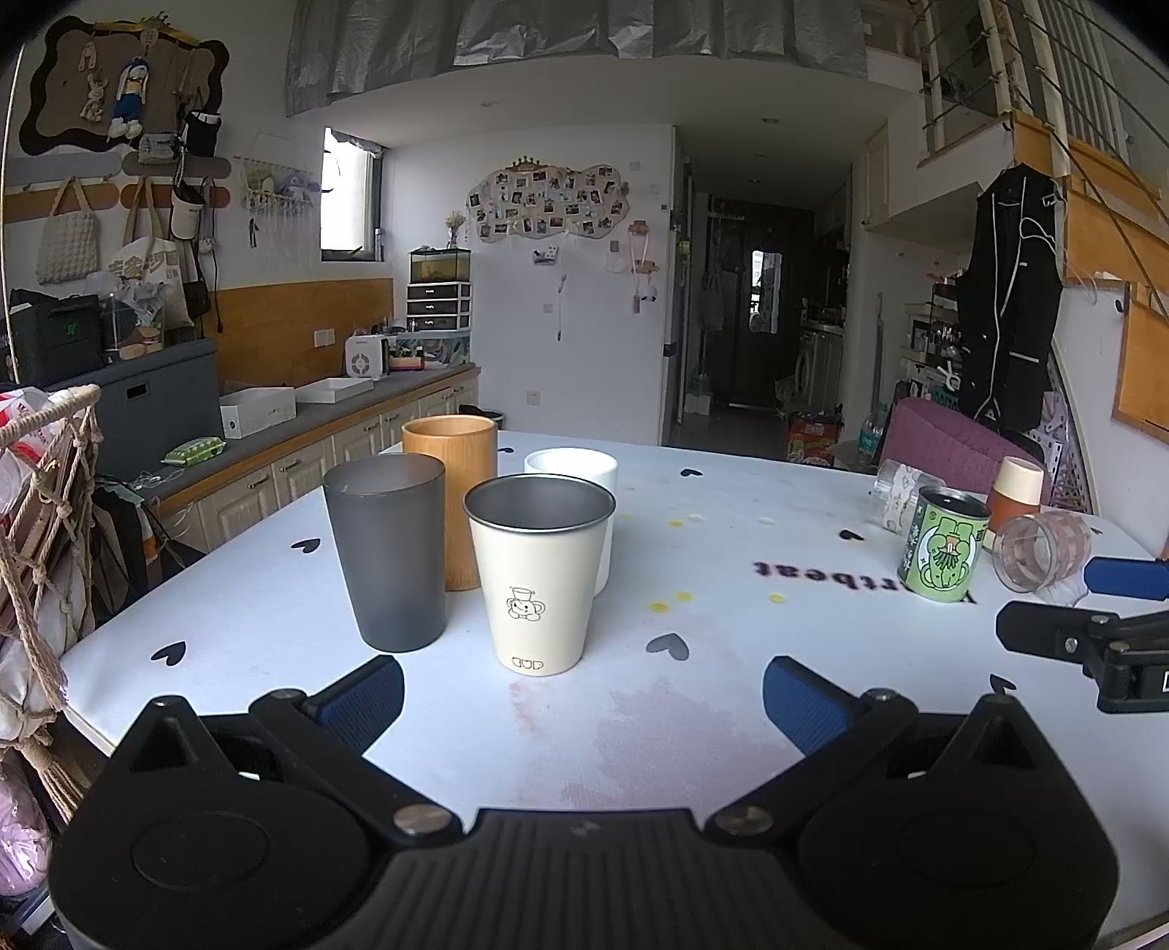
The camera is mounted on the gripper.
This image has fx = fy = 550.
**Question:** What's the cream cup near 538,574's width? (Unit: cm)
**Answer:** 6.6cm.

**Question:** depth check: the cream cup near 538,574 vs the green cartoon cup near 944,545, which is farther
**Answer:** The green cartoon cup.

**Question:** Determine the length of the cream cup near 538,574. (Unit: cm)
**Answer:** 11.8cm.

**Question:** Looking at this picture, how long is the grey cup near 386,549? (Unit: cm)
**Answer:** 12.6cm.

**Question:** the orange cup near 1015,492 vs the grey cup near 386,549, which is further away
**Answer:** The orange cup.

**Question:** Which sits closer to the camera, the white cup near 572,487 or the white table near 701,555, in this frame?
**Answer:** The white cup.

